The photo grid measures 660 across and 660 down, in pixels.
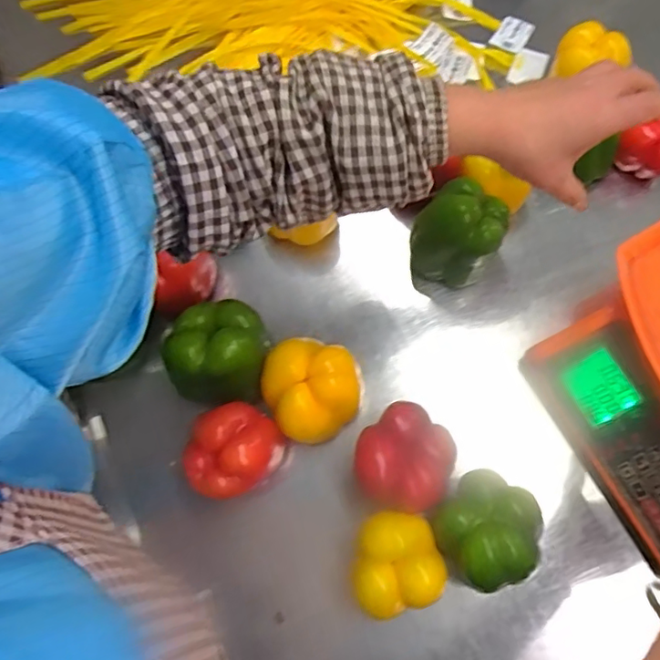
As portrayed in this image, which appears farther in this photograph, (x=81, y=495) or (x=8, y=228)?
(x=81, y=495)

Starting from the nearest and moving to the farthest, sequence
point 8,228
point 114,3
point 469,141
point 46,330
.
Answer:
point 8,228
point 46,330
point 469,141
point 114,3

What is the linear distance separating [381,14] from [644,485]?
60.7cm

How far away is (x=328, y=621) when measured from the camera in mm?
524

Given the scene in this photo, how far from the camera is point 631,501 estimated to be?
0.467 meters

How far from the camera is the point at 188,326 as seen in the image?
1.614 feet

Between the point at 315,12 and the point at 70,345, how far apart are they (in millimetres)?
549

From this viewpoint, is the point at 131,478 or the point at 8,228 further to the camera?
the point at 131,478

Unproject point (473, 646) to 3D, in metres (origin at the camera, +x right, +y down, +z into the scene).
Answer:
(0.177, 0.361, 0.680)

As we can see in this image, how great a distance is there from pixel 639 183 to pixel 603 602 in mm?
478

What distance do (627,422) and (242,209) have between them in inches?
14.74

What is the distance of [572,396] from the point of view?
49.3 centimetres

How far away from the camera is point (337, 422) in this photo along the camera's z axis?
0.508m

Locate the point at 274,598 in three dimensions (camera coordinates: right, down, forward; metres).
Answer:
(-0.038, 0.224, 0.532)

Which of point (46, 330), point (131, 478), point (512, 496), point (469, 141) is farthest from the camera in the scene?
point (131, 478)

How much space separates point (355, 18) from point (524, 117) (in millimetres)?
421

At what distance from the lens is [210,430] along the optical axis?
484mm

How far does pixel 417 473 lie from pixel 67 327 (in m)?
0.269

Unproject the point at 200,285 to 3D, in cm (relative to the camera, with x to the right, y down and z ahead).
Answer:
(-11.8, -5.0, 56.6)

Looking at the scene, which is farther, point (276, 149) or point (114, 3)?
point (114, 3)

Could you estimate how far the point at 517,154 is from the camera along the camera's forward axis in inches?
12.93

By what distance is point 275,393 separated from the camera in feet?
1.614

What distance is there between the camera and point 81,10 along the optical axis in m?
0.697
